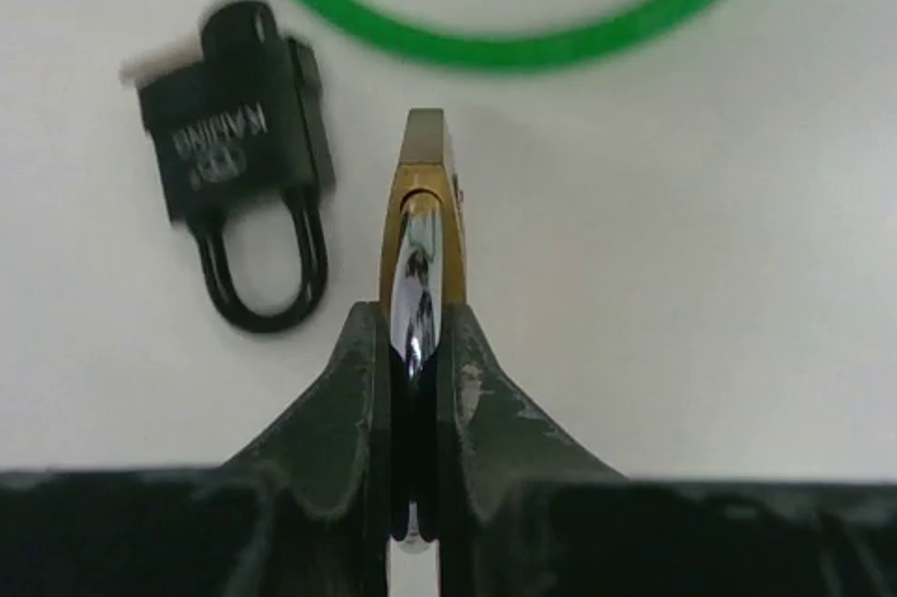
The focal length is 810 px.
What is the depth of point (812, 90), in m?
0.219
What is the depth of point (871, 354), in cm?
20.6
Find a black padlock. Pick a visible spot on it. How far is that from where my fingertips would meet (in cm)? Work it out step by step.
Where the fingertips would meet: pixel (420, 317), depth ≈ 14.9 cm
Black padlock: pixel (235, 125), depth ≈ 24.2 cm
Ahead = object depth - fingertip depth = 24.2 - 14.9 = 9.3 cm
Right of the fingertips ≈ -5.7 cm
Down from the fingertips ≈ -4.6 cm
Total distance = √(ahead² + right² + down²) = √(9.3² + (-5.7)² + (-4.6)²) = 11.8 cm
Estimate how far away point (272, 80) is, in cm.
24.2
